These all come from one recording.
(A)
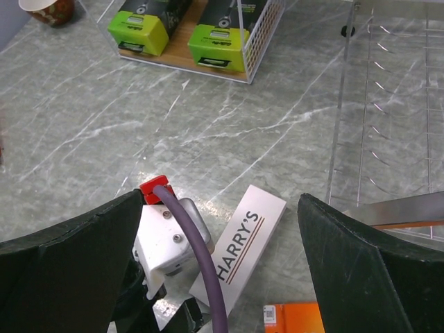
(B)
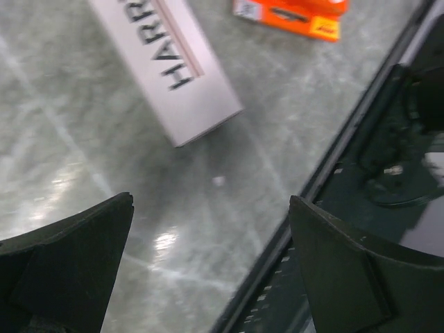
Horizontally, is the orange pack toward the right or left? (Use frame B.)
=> right
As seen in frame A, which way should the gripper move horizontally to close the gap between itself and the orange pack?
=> right
